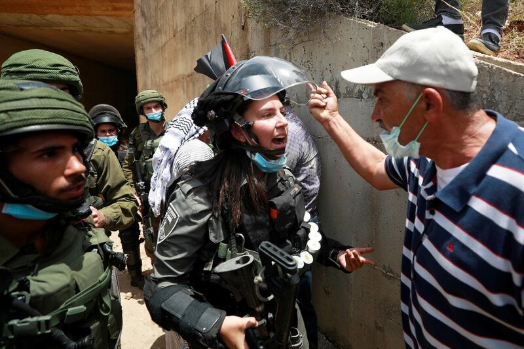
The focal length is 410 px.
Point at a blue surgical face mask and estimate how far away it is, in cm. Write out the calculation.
Position in the image: (397, 145)
Opposite edges: (394, 157), (421, 93)
Apparent size = sqrt((421 - 394)^2 + (157 - 93)^2) = 69 px
Physical size ≈ 14.4 cm
Depth = focal length * physical size / apparent size = 410 * 14.4 / 69 = 85.6 cm
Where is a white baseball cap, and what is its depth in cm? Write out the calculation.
Position in the image: (422, 62)
Opposite edges: (340, 73), (471, 58)
Apparent size = sqrt((471 - 340)^2 + (73 - 58)^2) = 132 px
Physical size ≈ 25.3 cm
Depth = focal length * physical size / apparent size = 410 * 25.3 / 132 = 78.6 cm
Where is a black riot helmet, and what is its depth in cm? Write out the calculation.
Position in the image: (246, 91)
Opposite edges: (198, 125), (299, 67)
Apparent size = sqrt((299 - 198)^2 + (125 - 67)^2) = 116 px
Physical size ≈ 29.6 cm
Depth = focal length * physical size / apparent size = 410 * 29.6 / 116 = 104.6 cm
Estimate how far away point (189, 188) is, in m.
0.995
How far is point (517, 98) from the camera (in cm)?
93.2
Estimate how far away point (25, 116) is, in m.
0.763
